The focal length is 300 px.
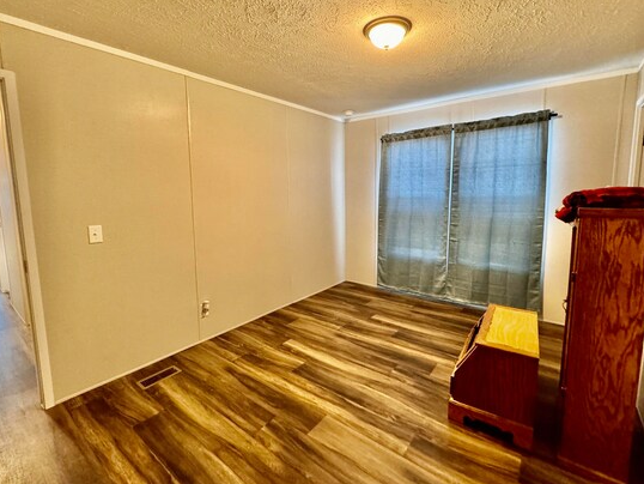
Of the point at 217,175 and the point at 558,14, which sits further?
the point at 217,175

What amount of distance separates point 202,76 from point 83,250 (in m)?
1.72

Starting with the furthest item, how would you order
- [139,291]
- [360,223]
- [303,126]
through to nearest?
[360,223] > [303,126] > [139,291]

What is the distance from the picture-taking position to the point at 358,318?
3.39 metres

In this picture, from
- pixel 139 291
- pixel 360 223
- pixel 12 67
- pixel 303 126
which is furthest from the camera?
pixel 360 223

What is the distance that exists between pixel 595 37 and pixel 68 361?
423cm

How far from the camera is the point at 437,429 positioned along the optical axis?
1.84 metres

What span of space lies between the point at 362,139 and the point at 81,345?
3.75 m

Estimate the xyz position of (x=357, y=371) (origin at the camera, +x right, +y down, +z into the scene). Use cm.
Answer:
(28, 101, 241)

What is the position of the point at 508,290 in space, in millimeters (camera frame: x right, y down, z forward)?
(2001, 507, 3229)

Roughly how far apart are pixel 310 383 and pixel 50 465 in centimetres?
148

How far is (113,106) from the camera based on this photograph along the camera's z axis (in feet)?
6.84

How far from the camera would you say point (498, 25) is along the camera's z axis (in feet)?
5.96

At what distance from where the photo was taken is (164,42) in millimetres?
1977

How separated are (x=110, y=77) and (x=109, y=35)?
28 cm

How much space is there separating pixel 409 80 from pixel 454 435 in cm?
283

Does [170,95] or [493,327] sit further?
[170,95]

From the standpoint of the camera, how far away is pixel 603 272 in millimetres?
1374

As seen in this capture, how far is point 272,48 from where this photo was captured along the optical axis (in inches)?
82.7

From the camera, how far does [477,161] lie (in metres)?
3.22

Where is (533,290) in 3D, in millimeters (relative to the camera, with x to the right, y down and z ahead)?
(2174, 485, 3090)

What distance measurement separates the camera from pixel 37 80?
5.83ft

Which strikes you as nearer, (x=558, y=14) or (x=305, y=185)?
(x=558, y=14)
